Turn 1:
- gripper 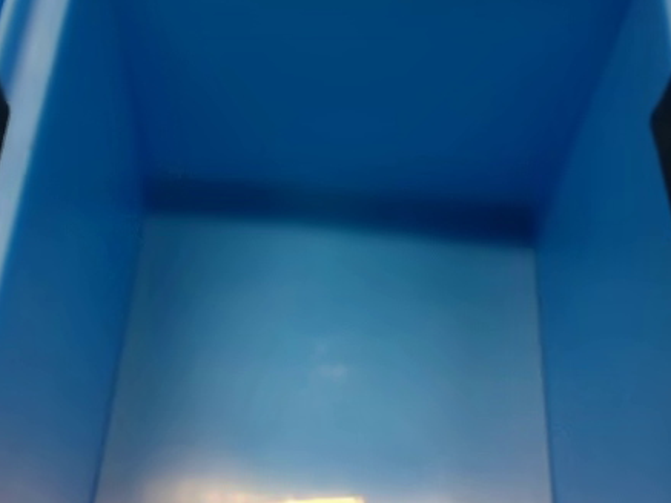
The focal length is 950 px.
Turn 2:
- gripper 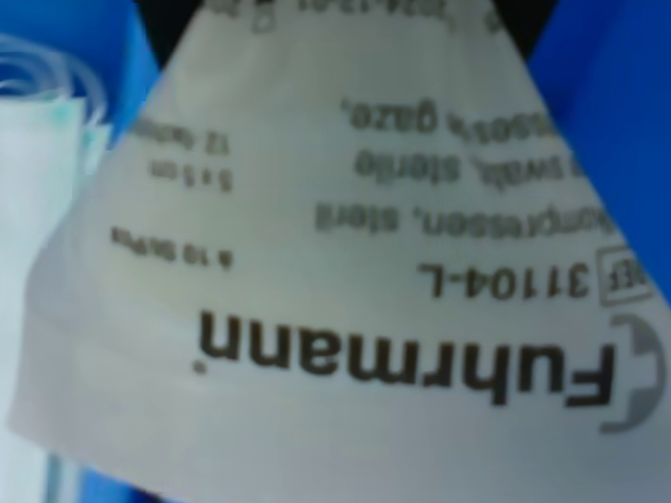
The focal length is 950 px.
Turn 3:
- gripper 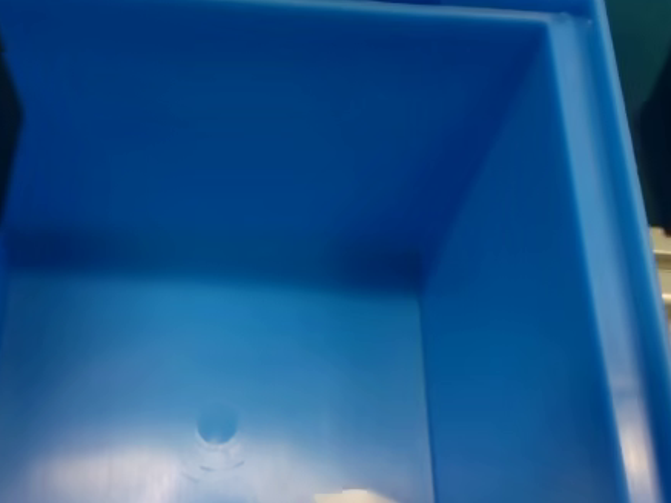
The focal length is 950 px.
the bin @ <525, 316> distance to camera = 22.3 cm
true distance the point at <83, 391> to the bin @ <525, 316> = 13.4 cm
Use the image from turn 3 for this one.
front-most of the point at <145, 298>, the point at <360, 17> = the point at <360, 17>
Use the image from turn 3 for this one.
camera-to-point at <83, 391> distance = 28.0 cm
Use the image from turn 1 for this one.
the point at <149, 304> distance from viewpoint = 29.9 cm
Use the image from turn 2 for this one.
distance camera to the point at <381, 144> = 9.1 cm
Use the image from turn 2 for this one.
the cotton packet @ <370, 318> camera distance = 9.0 cm
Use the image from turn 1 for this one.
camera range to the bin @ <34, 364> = 19.8 cm
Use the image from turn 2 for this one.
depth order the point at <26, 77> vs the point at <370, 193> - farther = the point at <26, 77>
